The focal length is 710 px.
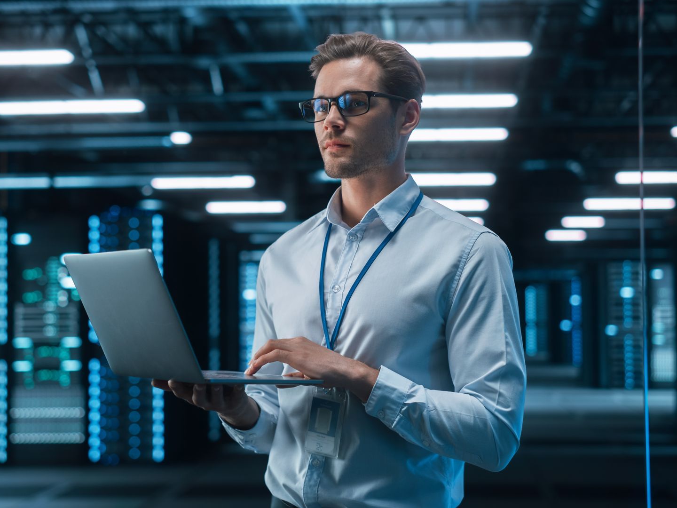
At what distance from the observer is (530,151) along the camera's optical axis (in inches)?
235

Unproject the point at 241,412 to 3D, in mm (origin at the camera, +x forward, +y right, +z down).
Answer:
(1189, -162, 265)

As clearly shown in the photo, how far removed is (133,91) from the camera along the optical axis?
6.96m

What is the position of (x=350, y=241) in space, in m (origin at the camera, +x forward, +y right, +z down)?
(1.23, 0.02, -0.02)

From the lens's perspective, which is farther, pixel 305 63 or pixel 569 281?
pixel 305 63

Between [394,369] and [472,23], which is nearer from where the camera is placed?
[394,369]

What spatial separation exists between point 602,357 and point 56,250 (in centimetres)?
469

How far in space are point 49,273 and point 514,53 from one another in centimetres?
415

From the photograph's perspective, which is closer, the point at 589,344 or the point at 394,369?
the point at 394,369

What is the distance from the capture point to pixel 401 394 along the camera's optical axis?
104cm

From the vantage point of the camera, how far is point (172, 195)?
20.3 ft

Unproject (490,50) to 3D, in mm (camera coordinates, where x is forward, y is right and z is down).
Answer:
(4615, 965, -1297)

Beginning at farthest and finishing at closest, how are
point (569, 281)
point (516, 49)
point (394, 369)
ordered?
point (569, 281), point (516, 49), point (394, 369)

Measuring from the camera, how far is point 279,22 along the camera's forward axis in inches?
273

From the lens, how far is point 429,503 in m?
1.14

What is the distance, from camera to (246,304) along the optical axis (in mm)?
6047

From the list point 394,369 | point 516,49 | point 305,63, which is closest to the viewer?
point 394,369

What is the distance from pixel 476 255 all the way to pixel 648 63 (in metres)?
7.05

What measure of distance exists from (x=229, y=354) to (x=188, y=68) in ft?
10.7

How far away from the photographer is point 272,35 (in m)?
7.01

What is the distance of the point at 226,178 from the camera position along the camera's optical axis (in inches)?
239

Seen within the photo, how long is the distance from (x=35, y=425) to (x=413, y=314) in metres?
5.78

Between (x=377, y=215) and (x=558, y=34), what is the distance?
6172mm
